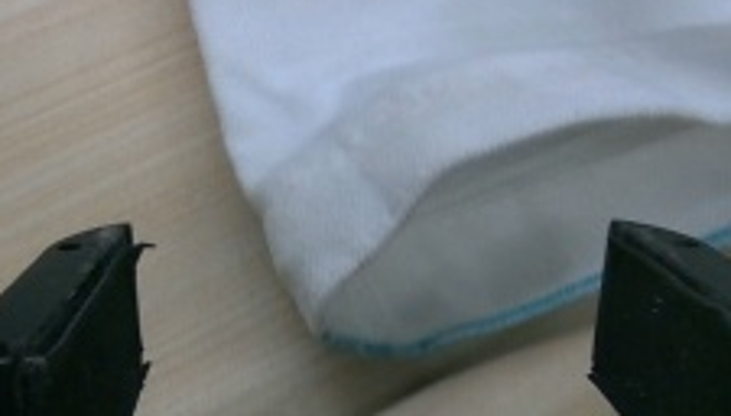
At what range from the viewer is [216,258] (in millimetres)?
148

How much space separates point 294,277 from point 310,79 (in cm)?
5.4

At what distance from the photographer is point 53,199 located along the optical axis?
0.507 ft

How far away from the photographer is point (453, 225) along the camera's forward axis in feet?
0.493

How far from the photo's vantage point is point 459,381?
13.6cm

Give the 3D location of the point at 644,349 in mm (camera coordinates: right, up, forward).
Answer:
(34, -17, 89)

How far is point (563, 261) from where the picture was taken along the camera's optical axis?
147 mm

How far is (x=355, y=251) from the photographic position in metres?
0.136

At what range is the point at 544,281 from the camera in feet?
0.477

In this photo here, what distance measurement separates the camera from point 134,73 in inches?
6.75

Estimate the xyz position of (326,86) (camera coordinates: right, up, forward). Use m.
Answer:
(-0.010, 0.029, 0.166)

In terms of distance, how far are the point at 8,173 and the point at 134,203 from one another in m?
0.032

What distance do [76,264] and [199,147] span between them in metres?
0.082

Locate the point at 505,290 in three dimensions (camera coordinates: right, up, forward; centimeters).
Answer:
(2.8, -1.7, 14.4)

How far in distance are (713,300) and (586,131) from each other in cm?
8.3

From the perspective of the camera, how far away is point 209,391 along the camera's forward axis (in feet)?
0.440

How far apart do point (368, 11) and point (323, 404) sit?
99mm

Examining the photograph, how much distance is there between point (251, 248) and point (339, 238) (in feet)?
0.075
